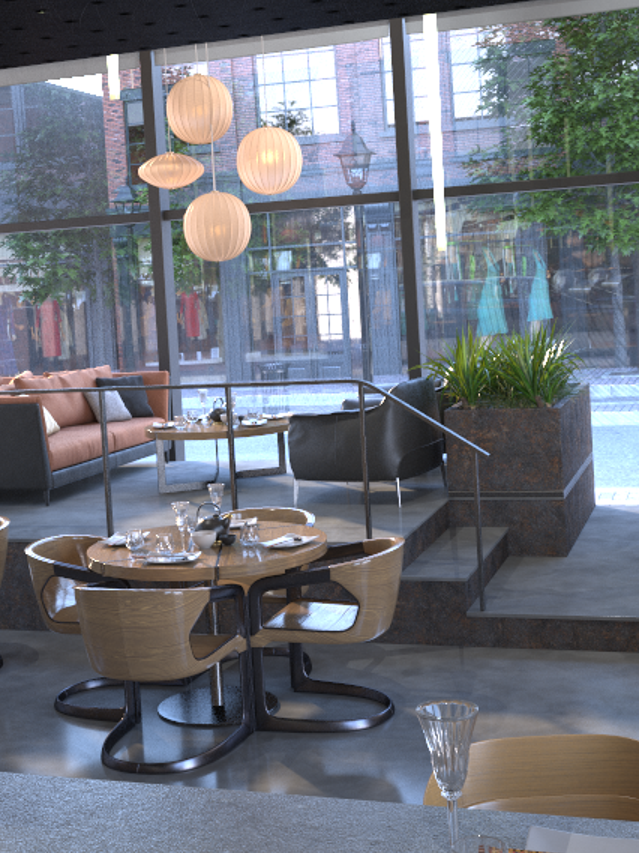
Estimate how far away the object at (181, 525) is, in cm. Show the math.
Edges: (176, 500), (187, 550)
Real span ≈ 22.2 cm
Span in the image = sqrt((187 - 176)^2 + (550 - 500)^2) = 51 px
Focal length ≈ 1330 px
Depth = focal length * real span / span in the image = 1330 * 22.2 / 51 = 578.9 cm
